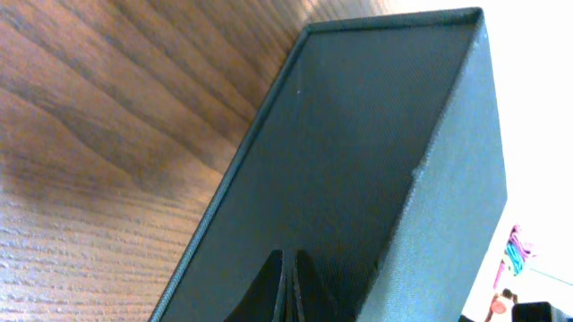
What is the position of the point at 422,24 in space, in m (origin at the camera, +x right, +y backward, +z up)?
(0.049, -0.107, 0.051)

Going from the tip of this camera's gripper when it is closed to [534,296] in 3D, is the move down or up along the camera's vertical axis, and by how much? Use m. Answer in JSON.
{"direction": "down", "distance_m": 0.727}

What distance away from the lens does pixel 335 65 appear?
0.126m

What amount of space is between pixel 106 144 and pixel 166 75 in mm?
33

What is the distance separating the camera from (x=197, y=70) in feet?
0.384

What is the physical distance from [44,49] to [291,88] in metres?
0.091

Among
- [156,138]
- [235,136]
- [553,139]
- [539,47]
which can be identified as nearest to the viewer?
[156,138]

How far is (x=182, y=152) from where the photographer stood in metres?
0.122

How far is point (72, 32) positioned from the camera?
8.7 cm

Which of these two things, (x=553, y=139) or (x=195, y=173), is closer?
(x=195, y=173)

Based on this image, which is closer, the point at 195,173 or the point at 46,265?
the point at 46,265

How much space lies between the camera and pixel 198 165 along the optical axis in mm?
128

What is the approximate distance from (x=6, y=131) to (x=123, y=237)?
5.2 cm

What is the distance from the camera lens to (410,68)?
0.102 m

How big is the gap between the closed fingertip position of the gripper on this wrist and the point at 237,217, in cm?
3.9

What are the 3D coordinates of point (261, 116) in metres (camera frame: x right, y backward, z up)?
(-0.013, -0.143, 0.022)

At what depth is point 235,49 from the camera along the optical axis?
0.415ft

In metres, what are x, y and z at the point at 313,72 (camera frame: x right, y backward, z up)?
(0.011, -0.133, 0.041)

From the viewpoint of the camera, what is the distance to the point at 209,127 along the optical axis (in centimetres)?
12.8

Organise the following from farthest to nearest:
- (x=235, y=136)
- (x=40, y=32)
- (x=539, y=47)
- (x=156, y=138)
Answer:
(x=539, y=47) > (x=235, y=136) > (x=156, y=138) > (x=40, y=32)

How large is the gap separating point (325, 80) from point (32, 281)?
13.0cm

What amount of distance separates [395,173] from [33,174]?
11.3 centimetres

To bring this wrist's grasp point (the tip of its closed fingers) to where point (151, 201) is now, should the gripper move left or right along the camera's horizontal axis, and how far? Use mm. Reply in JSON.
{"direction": "left", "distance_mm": 55}

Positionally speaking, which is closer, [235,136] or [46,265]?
[46,265]

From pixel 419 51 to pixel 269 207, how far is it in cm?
8.1

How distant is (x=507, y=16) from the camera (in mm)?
366

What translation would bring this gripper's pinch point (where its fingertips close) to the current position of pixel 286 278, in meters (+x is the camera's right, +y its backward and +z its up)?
(0.000, -0.001, -0.005)
